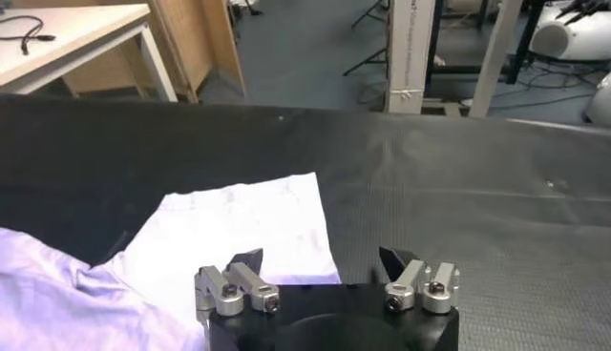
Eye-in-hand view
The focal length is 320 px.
the surface at (333, 134) range from camera = 367 millimetres
the sleeve at (253, 223) range from camera = 280 millimetres
deeper object, the surface at (202, 95) vs the surface at (495, 142) = The surface at (202, 95)
the surface at (445, 60) distance from viewpoint = 2161 millimetres
direct distance the surface at (202, 95)–the sleeve at (253, 223) = 2148 millimetres
